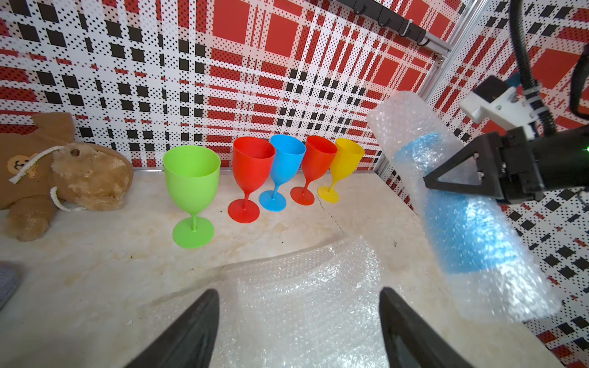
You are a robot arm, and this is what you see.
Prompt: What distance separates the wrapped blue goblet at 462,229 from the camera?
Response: 23.7 centimeters

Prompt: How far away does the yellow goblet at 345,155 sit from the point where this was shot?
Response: 53.7 centimeters

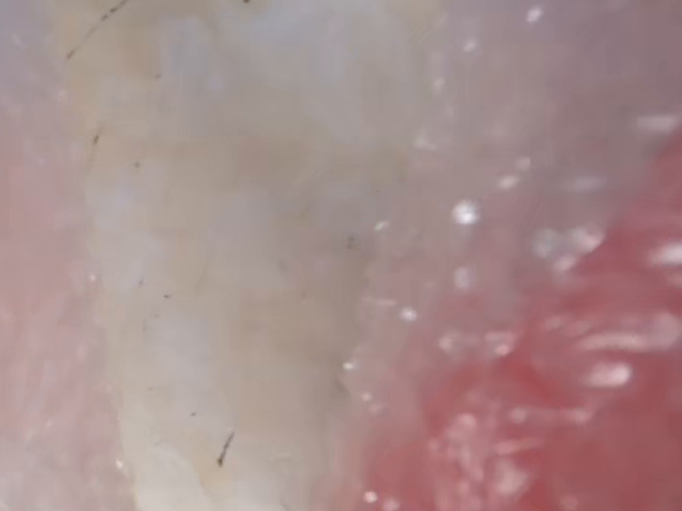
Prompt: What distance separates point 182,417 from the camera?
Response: 14.4 centimeters

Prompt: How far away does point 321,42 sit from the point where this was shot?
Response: 13.9 centimeters

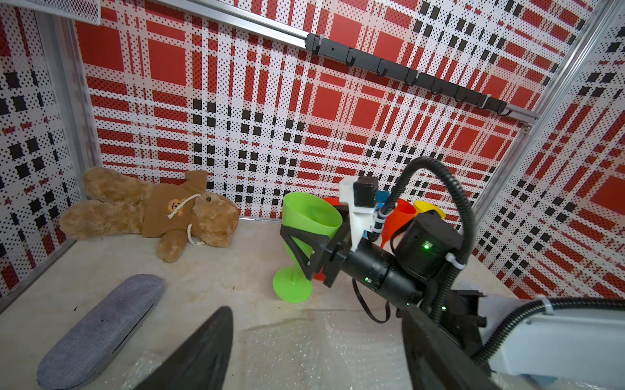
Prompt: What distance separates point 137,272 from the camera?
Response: 42.2 centimeters

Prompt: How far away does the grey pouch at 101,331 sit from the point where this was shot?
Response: 29.9 centimeters

